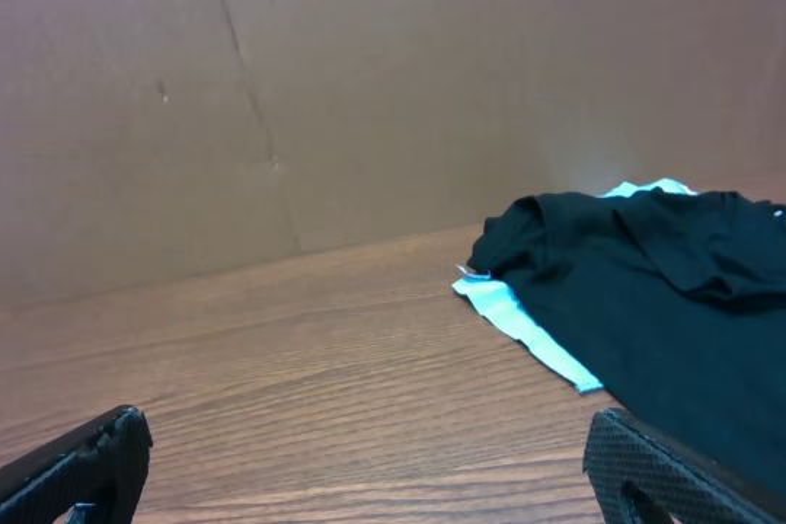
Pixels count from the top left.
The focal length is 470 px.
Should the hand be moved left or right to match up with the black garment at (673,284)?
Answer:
Right, as far as I can tell.
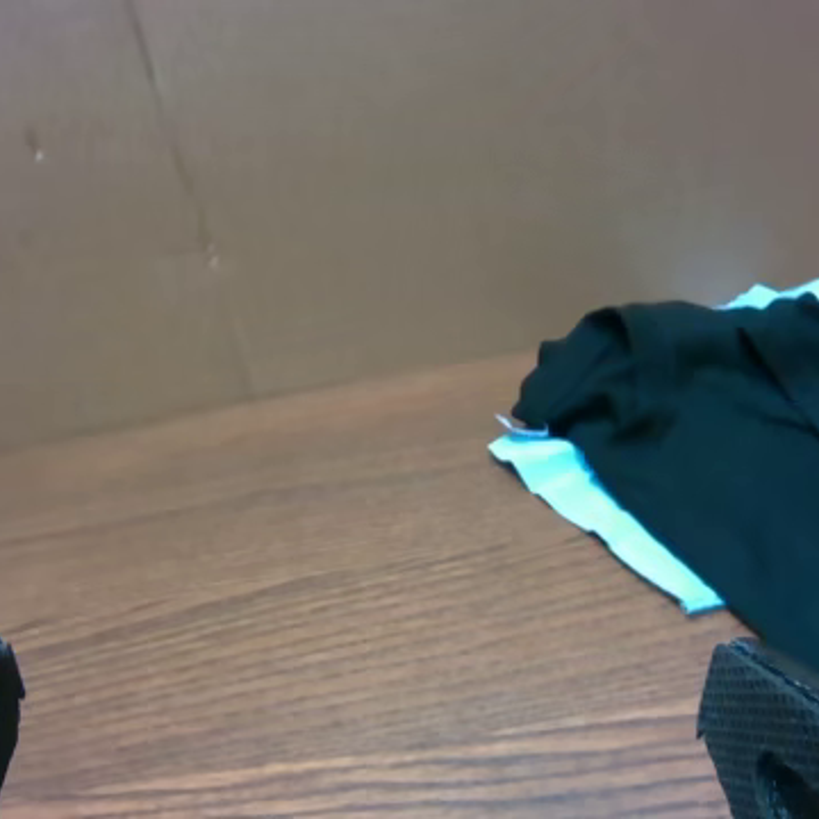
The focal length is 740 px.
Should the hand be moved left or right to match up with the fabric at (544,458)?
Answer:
Right, as far as I can tell.
